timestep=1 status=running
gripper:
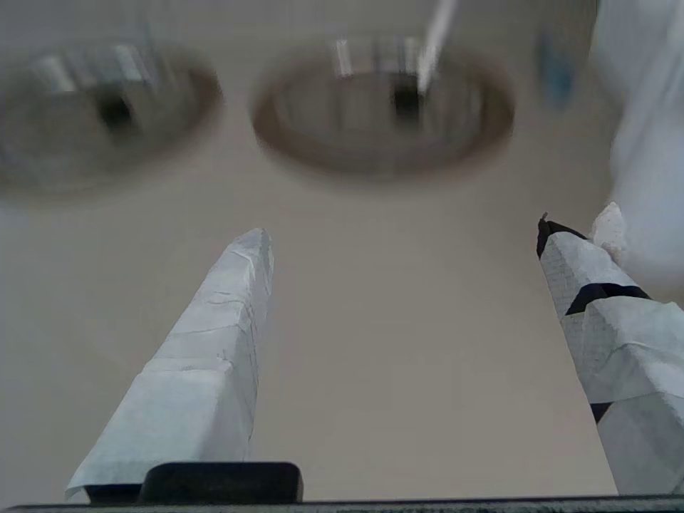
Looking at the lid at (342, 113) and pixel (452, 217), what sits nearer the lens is pixel (452, 217).
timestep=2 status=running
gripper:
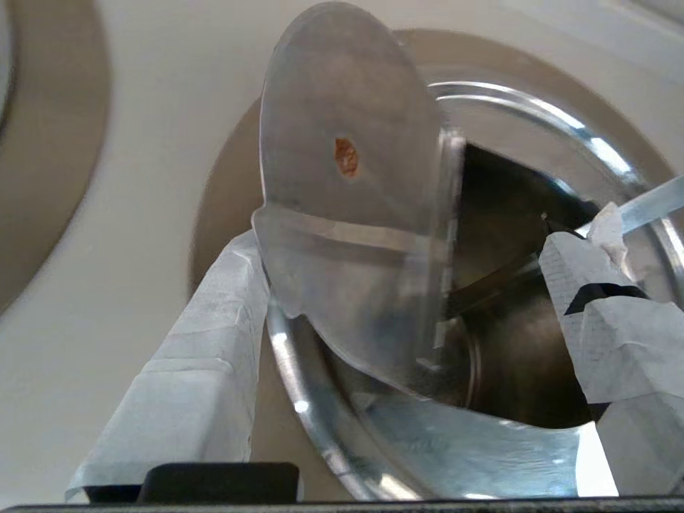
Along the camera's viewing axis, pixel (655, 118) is 0.293m out.
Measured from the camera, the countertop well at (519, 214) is 0.239m away.
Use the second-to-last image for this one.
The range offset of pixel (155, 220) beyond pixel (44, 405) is 0.103m.
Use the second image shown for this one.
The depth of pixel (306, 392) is 0.166m.
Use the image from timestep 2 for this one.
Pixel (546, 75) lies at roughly 0.271m from the camera.
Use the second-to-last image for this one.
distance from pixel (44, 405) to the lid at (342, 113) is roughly 0.383m
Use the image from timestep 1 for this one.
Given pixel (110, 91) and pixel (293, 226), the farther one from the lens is pixel (110, 91).
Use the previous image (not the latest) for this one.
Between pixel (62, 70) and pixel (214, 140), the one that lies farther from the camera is pixel (62, 70).
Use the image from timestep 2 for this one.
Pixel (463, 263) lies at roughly 0.227m from the camera.
